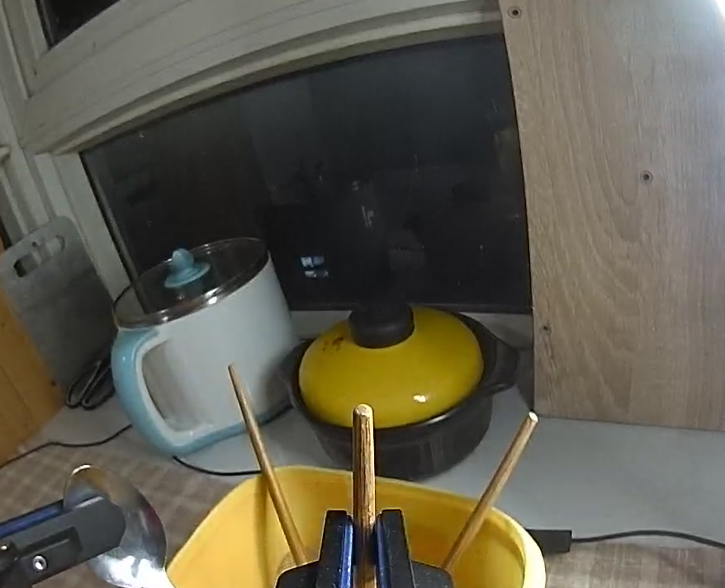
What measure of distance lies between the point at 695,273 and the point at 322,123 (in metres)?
0.371

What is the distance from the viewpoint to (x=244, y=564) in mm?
207

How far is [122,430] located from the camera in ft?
1.744

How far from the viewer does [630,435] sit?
36.8 cm

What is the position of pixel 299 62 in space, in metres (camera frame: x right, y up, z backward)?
(-0.058, 0.222, -0.444)

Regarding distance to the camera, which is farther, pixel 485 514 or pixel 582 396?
pixel 582 396

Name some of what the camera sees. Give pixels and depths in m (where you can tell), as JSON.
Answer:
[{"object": "wooden chopstick", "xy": [362, 457]}, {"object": "metal spoon", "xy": [125, 548], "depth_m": 0.150}, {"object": "yellow tub", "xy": [526, 564], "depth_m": 0.152}]

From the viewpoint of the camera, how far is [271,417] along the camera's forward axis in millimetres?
487

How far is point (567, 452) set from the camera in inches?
14.55

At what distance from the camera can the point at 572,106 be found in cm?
31.5

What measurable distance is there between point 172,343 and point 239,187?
23.7 centimetres

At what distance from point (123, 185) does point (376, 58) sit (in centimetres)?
40.9

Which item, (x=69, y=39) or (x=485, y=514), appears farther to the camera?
(x=69, y=39)

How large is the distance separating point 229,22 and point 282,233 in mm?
261

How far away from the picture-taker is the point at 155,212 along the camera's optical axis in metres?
0.658

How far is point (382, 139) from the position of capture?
0.491 meters

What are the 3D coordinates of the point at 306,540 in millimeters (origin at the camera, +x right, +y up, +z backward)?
(-28, -119, -225)

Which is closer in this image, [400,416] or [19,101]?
[400,416]
